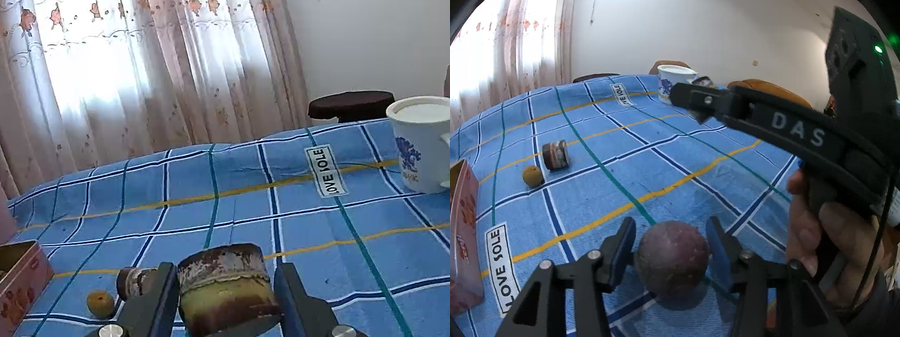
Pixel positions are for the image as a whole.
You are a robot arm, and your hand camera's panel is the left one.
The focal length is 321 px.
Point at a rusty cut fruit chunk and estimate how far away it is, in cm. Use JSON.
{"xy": [228, 299], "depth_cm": 9.4}
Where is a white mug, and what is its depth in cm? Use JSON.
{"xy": [427, 150], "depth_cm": 29.8}
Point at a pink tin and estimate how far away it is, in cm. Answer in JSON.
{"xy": [11, 299], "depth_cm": 26.5}
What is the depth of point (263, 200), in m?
0.407
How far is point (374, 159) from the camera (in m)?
0.402
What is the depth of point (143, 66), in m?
1.443
